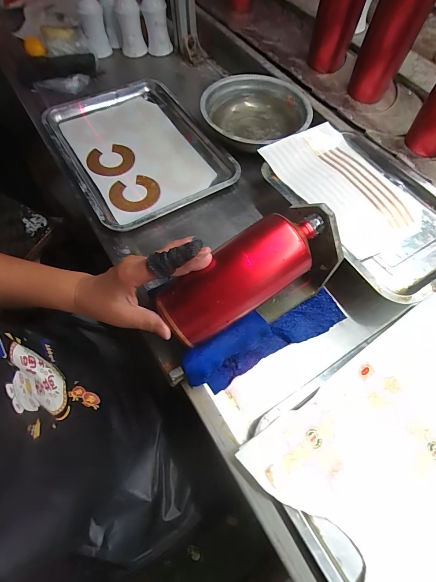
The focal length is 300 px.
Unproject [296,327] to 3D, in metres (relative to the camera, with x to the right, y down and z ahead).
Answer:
(0.108, 0.050, 0.407)

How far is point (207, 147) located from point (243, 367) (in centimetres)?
43.0

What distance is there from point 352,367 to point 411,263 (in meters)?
0.169

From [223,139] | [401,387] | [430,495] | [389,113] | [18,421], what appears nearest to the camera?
[18,421]

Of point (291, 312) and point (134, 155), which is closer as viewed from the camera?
point (291, 312)

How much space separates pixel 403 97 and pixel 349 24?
18.4cm

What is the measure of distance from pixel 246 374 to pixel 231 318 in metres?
0.097

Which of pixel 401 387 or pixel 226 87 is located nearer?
pixel 401 387

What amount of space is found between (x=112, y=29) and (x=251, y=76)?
1.313 feet

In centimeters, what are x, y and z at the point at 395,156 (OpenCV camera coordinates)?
(31.5, -23.9, 52.5)

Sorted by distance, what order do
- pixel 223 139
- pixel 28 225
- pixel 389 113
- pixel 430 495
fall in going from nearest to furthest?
pixel 430 495 → pixel 223 139 → pixel 389 113 → pixel 28 225

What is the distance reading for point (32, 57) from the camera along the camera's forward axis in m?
0.727

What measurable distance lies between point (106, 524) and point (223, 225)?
1.387ft

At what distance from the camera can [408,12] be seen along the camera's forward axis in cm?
47.4

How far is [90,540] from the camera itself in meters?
0.294

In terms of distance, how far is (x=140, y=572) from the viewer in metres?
0.845

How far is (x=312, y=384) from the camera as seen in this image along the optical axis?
361 millimetres

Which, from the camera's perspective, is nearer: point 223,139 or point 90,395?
point 90,395

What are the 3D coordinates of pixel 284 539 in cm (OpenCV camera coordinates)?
(6.8, 25.5, 30.3)

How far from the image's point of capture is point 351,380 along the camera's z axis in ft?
1.208

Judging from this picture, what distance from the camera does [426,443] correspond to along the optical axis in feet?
1.134

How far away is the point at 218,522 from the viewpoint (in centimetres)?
86.7

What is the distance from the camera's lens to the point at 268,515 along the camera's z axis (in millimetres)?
310
